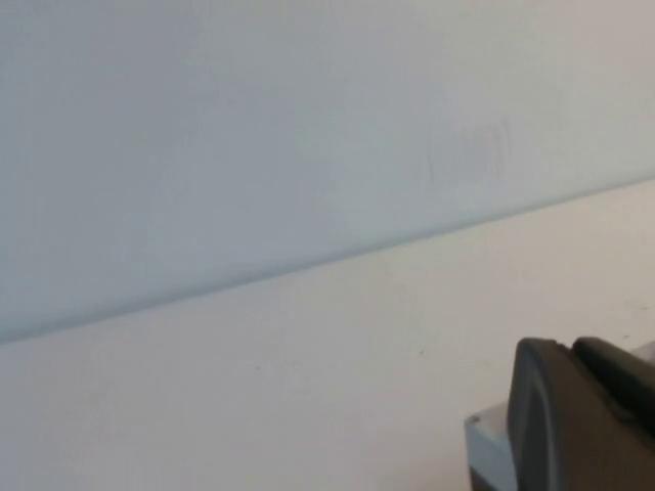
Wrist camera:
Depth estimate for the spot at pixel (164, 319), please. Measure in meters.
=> 0.707 meters
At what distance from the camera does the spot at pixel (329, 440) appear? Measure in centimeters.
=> 47.1 centimeters
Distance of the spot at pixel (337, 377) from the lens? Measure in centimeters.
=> 54.6 centimeters
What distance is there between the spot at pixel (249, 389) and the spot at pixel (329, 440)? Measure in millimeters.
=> 108 millimeters
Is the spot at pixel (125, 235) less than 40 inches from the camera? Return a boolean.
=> true
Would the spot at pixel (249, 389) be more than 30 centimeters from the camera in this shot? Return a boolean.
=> true
